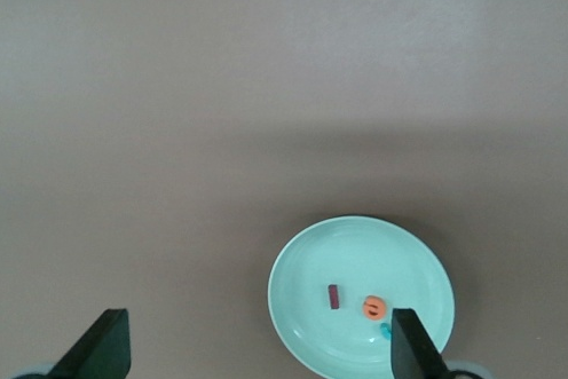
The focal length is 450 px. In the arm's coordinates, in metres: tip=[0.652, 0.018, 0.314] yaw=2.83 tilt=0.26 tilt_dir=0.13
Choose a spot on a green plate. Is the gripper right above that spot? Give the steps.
Green plate: at (309, 267)
Spot straight below the gripper: (351, 148)
Gap right in the picture ~ -0.045 m
Gap up in the picture ~ -0.135 m
Picture right, in the arm's axes = (cos(yaw), sin(yaw)) = (cos(2.83), sin(2.83)) = (-0.952, 0.307)
Picture up, in the arm's axes = (-sin(yaw), cos(yaw)) = (-0.307, -0.952)
Move = gap right * picture right + gap up * picture up = -0.045 * (-0.952, 0.307) + (-0.135) * (-0.307, -0.952) = (0.084, 0.115) m
Goal = tip + move = (0.652, 0.018) + (0.084, 0.115) = (0.736, 0.133) m
Length of the move = sqrt(0.084**2 + 0.115**2) = 0.142 m
Lined up (within 0.02 m)? 0.142 >= 0.02, so no
